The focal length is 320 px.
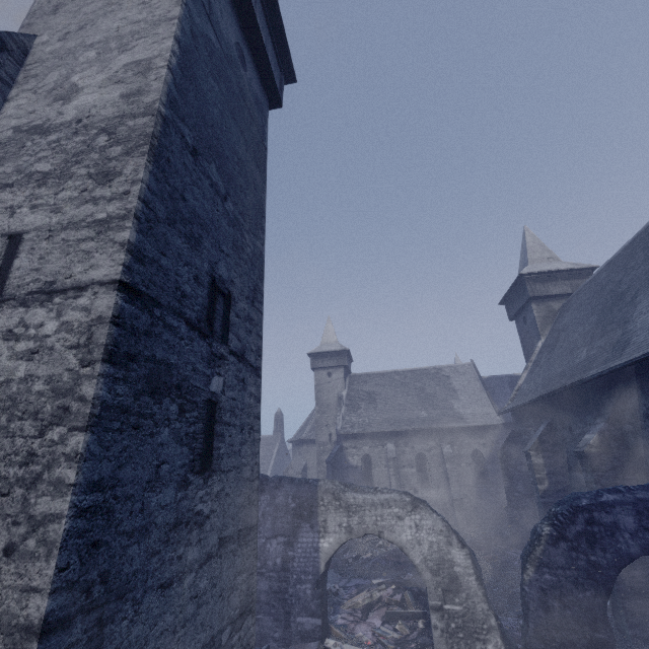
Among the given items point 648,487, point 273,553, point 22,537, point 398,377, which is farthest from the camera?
point 398,377

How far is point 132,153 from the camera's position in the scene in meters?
3.49

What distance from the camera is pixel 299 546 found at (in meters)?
9.55

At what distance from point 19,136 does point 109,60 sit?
60.1 inches

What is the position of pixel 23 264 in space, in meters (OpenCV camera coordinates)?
(-2.95, -0.59, 3.19)

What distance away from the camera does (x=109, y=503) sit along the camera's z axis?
250cm

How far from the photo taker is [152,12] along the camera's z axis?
459 centimetres

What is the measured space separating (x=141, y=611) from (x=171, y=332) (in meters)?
2.44

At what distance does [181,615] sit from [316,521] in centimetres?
730

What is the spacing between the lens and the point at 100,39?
4.61 metres

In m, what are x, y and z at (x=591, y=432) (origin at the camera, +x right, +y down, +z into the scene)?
(8.61, 3.48, 10.46)

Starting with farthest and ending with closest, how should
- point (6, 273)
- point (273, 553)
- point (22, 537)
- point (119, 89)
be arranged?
point (273, 553) > point (119, 89) > point (6, 273) > point (22, 537)

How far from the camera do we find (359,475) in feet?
87.2

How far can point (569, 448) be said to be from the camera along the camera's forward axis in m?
13.0

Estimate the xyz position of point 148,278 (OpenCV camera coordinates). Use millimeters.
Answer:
(-1752, -459, 3230)

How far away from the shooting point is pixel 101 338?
8.73ft

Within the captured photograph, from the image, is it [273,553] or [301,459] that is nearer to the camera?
[273,553]

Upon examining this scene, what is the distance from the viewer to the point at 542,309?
66.1 ft

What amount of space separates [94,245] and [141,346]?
1.06 meters

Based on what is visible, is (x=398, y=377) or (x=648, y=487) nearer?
(x=648, y=487)

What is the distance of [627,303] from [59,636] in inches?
601

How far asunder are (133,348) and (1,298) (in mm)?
1416

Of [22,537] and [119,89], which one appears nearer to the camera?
[22,537]
